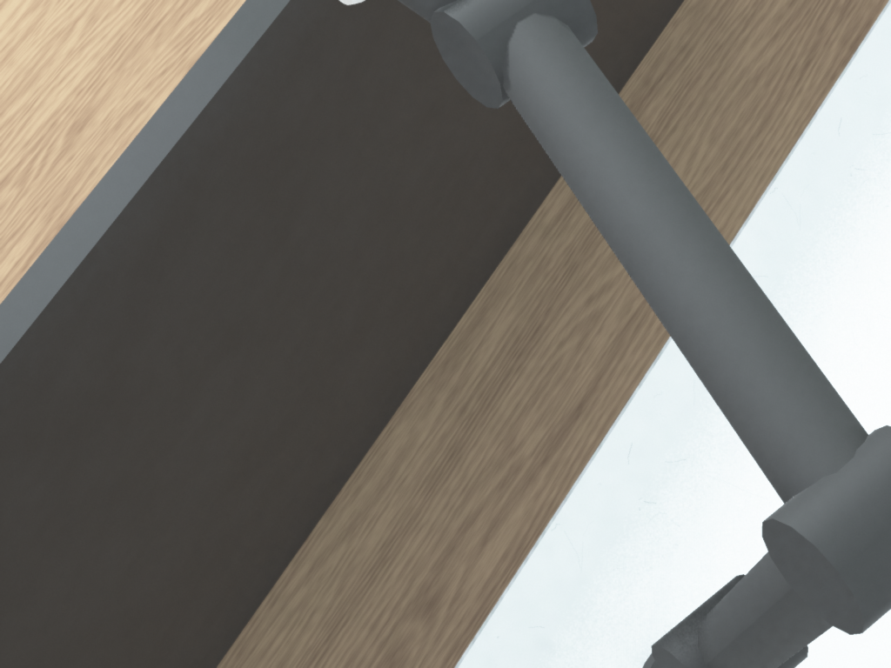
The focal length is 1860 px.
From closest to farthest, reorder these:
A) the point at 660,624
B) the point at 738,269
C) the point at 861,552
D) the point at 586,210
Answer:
the point at 861,552, the point at 738,269, the point at 586,210, the point at 660,624

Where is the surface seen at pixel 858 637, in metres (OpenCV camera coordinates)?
(0.237, 0.174, 1.065)

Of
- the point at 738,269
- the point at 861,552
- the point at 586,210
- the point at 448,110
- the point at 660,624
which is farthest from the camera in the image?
the point at 448,110

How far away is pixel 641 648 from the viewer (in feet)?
3.48

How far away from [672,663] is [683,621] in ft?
0.07

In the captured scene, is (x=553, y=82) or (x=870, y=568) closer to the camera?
(x=870, y=568)

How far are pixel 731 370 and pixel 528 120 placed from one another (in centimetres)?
17.1

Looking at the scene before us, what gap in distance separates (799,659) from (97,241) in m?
0.41

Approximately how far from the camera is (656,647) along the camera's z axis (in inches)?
36.06

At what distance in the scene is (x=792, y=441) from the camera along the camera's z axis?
683mm

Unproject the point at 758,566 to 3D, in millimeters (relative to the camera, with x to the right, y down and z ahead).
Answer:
(131, 98, 778)

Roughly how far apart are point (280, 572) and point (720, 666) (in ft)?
2.98

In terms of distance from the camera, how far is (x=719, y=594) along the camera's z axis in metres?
0.92

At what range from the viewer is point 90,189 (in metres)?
1.90

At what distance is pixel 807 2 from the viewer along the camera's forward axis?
1.99 meters

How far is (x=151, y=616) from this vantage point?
1.42 metres

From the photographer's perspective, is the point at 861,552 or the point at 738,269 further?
the point at 738,269

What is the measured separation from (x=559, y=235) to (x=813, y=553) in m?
1.24

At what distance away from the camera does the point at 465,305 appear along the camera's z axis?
1.83m

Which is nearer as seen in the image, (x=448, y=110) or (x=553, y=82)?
(x=553, y=82)

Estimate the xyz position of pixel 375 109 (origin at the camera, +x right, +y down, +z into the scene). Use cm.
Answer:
(-4.7, -15.0, 124.1)

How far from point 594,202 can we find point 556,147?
0.04 m

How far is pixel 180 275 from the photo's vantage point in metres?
1.08
